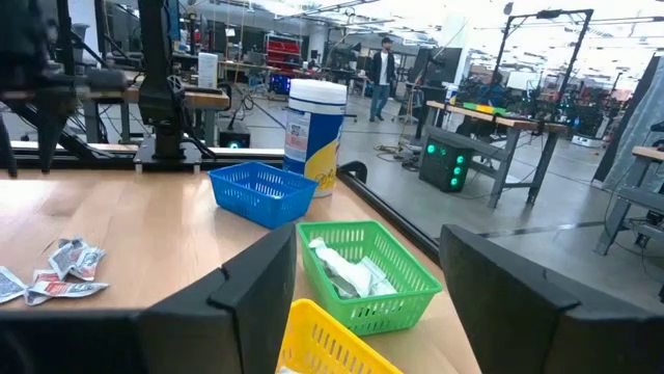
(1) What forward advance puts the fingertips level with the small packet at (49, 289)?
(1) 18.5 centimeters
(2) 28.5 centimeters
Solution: 1
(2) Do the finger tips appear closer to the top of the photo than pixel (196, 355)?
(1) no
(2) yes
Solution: 2
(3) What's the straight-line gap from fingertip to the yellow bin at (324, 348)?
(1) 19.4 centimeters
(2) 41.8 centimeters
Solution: 1
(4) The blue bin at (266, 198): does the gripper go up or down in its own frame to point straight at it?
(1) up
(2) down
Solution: 2
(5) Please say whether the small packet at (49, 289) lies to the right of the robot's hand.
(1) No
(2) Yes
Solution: 1
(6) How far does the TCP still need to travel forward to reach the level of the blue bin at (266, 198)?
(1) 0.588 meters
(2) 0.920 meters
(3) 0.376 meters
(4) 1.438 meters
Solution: 3
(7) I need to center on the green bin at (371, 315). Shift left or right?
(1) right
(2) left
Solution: 1
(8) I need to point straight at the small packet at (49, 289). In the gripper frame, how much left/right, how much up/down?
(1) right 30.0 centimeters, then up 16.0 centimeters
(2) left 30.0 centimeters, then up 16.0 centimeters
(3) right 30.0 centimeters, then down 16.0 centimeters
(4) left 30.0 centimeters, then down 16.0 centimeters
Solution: 4
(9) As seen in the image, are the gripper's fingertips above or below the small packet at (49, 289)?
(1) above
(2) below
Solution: 1
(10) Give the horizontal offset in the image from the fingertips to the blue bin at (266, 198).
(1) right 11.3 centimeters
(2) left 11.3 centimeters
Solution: 2
